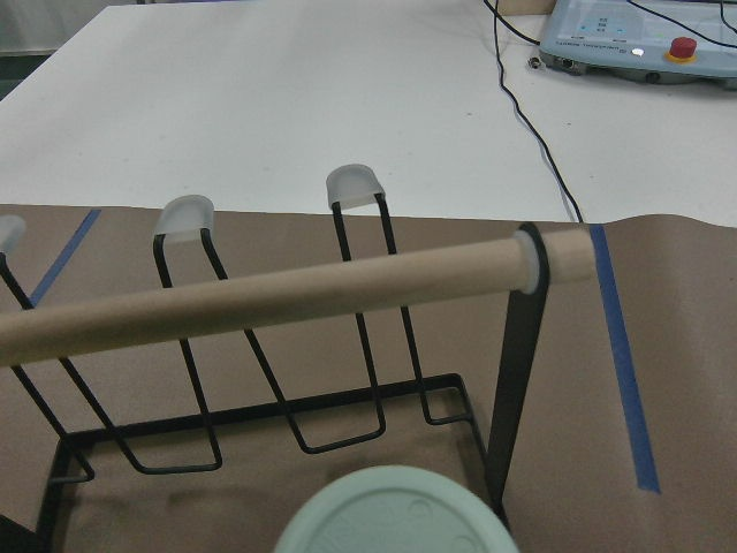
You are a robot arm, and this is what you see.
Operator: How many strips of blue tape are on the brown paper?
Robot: There are two strips of blue tape on the brown paper.
Operator: Check which of the spot at pixel (492,500) and the wooden rod at (287,293) is farther from the camera. Tell me briefly.
Robot: The more distant is the spot at pixel (492,500).
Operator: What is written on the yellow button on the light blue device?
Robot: The button is red, not yellow; only the ring around its base is yellow, and no writing can be made out on it.
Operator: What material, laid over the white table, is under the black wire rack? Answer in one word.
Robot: Paper
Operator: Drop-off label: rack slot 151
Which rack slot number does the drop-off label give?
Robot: Slot 151
